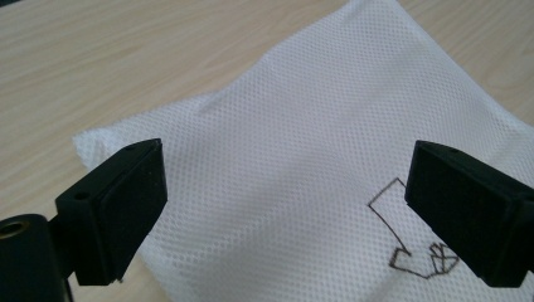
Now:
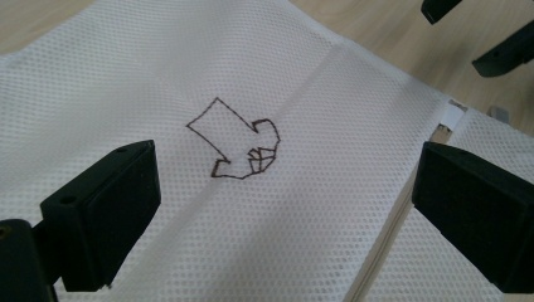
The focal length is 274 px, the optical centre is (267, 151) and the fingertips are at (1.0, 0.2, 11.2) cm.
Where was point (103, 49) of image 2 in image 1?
[281, 106]
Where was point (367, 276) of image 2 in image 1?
out of view
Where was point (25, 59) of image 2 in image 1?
[215, 106]
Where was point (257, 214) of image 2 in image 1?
out of view
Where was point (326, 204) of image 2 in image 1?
out of view
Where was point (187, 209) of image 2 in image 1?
[367, 299]
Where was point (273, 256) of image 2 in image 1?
out of view
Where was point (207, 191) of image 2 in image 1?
[387, 283]
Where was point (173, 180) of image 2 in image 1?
[351, 263]
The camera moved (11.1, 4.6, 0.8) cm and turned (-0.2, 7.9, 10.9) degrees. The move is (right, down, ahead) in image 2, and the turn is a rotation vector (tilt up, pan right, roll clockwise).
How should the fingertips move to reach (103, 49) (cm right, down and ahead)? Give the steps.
Match in image 1: (281, 106)
Lens distortion: small
Without the rotation = (281, 106) rotated by (0.2, -7.9, -10.9) degrees = (234, 107)
Parallax in x = 234 - 103 = 131 px
Pixels from centre = 234 - 267 = -33 px
Depth = (focal length * move right - pixels from centre * move ahead) / parallax = (274 * 11.1 - (-33) * 0.8) / 131 = (3041.4 - (-26.4)) / 131 = 3067.8 / 131 = 23.4 cm
Right of the camera = (x - centre x) * depth / focal length = (103 - 267) * 23.4 / 274 = -14.0 cm
Down from the camera = (y - centre y) * depth / focal length = (49 - 151) * 23.4 / 274 = -8.7 cm
From the fingertips = (right, down, depth) - fingertips = (-14.0, -8.7, 23.4) - (1.0, 0.2, 11.2) = (-15.0, -8.9, 12.2) cm
Would the fingertips close on that exact spot? no
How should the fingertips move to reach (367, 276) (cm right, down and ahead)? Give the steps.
Match in image 1: out of view, so can't triangulate
Depth ~ 17.1 cm
Right of the camera = (x - centre x) * depth / focal length = (367 - 267) * 17.1 / 274 = 6.2 cm
Down from the camera = (y - centre y) * depth / focal length = (276 - 151) * 17.1 / 274 = 7.8 cm
From the fingertips = (right, down, depth) - fingertips = (6.2, 7.8, 17.1) - (1.0, 0.2, 11.2) = (5.2, 7.6, 5.9) cm
Would the fingertips close on that exact spot? no
